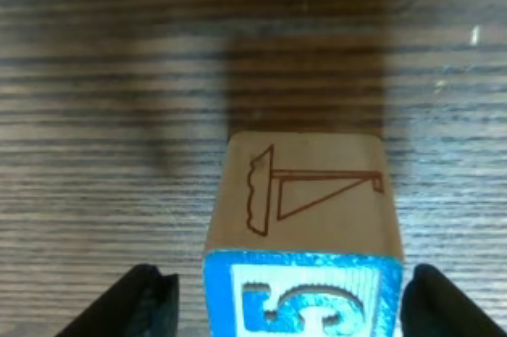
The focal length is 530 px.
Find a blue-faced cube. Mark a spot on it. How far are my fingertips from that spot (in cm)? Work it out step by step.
Where the fingertips would meet: pixel (266, 294), depth ≈ 9.5 cm
Blue-faced cube: pixel (304, 247), depth ≈ 7.8 cm
Ahead = object depth − fingertip depth = 7.8 − 9.5 = -1.7 cm
Right of the fingertips ≈ 0.6 cm
Down from the fingertips ≈ -1.3 cm
Straight-line distance = √(ahead² + right² + down²) = √((-1.7)² + 0.6² + (-1.3)²) = 2.2 cm
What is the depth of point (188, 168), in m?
0.11
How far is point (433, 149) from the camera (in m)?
0.10
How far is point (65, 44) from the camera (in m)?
0.09
